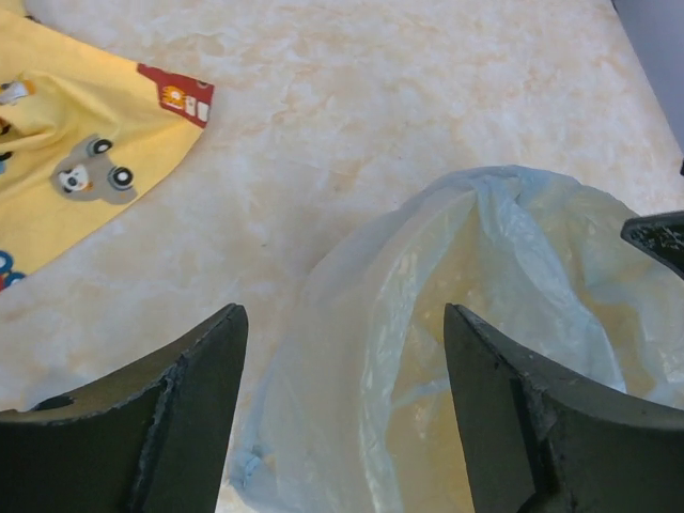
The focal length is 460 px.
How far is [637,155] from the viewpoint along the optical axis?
2.139 feet

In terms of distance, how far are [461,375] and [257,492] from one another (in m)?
0.332

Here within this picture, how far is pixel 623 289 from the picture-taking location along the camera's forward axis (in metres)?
0.261

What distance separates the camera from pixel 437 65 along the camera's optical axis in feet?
1.888

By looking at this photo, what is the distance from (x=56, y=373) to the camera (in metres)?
0.368

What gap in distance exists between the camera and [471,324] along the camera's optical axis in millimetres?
127

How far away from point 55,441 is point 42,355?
0.383 meters

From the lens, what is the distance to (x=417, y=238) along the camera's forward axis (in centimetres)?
21.7

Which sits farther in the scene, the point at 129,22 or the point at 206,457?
the point at 129,22

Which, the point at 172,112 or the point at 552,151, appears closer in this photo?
the point at 172,112

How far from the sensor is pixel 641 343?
0.256m

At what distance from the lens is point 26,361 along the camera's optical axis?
364 mm

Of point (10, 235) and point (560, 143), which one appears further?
point (560, 143)

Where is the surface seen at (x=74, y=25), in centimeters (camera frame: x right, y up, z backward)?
(-25.9, 22.4, -44.4)

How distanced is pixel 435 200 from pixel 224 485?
305 millimetres

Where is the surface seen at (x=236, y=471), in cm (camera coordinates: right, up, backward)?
(-8.9, -18.3, -39.1)

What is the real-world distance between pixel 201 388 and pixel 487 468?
66mm

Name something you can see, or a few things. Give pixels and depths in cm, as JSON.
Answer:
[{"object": "bag", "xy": [525, 278], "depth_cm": 23.8}]
